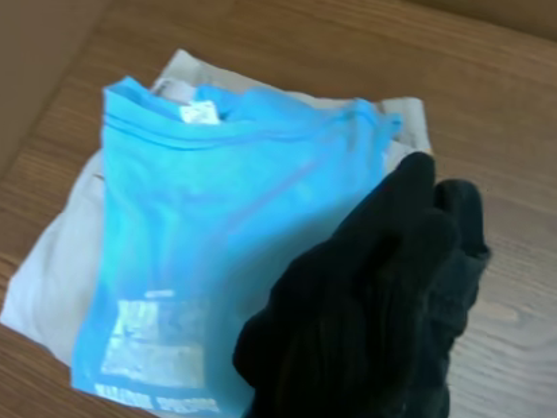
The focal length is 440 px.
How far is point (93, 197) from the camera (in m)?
0.329
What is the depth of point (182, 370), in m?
0.263
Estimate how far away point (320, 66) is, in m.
0.422
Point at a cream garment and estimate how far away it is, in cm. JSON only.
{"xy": [51, 264], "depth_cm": 32.6}
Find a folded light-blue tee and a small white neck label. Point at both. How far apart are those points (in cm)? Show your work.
Folded light-blue tee: at (221, 205), depth: about 29.8 cm
Small white neck label: at (200, 111), depth: about 32.9 cm
Gap in the image plane: about 7.6 cm
Depth gap = 32.9 - 29.8 = 3.1 cm
Straight-line distance = sqrt(gap in the image plane^2 + depth gap^2) = sqrt(7.6^2 + 3.1^2) = 8.2 cm
